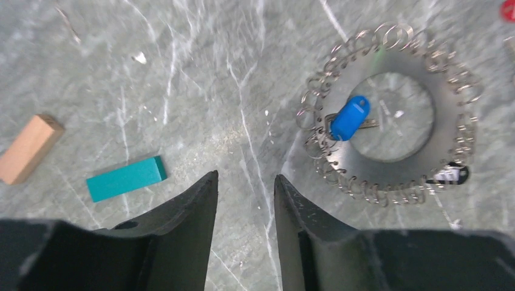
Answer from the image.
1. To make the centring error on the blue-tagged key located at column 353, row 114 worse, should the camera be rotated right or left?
left
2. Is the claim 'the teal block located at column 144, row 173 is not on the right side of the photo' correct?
yes
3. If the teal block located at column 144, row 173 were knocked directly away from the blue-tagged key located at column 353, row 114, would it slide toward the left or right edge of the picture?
left
